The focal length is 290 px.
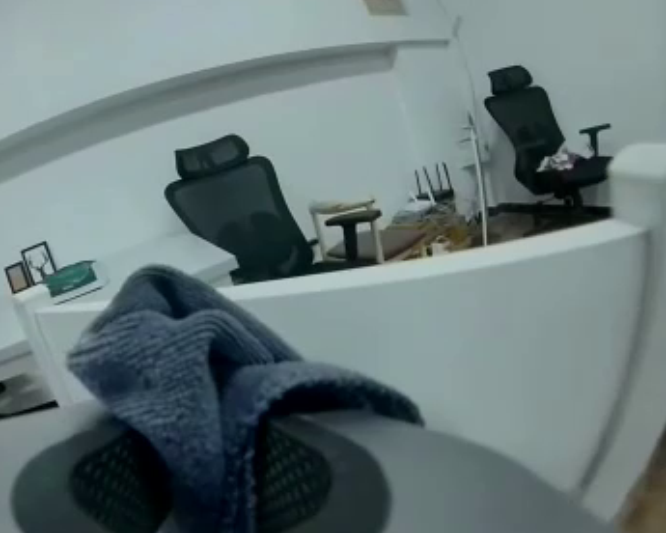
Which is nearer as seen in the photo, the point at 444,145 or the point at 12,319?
the point at 12,319

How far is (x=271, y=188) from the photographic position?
1.279 m

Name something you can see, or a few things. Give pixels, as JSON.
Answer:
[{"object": "white rail", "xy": [460, 313]}, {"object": "cloth", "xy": [190, 389]}]

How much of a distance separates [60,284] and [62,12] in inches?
54.38

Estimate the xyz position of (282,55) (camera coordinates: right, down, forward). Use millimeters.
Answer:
(-187, -1123, 1348)

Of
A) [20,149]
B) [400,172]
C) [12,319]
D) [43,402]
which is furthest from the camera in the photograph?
[400,172]

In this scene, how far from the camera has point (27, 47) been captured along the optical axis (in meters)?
0.612

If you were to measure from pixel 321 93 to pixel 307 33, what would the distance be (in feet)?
1.177

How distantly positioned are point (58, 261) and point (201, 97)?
1.149 m

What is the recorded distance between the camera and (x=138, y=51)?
929 mm

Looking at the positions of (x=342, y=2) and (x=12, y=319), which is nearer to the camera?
(x=12, y=319)

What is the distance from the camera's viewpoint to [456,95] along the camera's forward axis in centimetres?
219.5

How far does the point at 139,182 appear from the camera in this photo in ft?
3.840

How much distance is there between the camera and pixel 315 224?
1437mm

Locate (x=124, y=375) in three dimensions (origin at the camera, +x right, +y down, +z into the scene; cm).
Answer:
(-5.7, 3.4, 6.8)

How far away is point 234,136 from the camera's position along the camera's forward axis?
1200 mm

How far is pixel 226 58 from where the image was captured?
117.4 cm

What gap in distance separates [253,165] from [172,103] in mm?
559
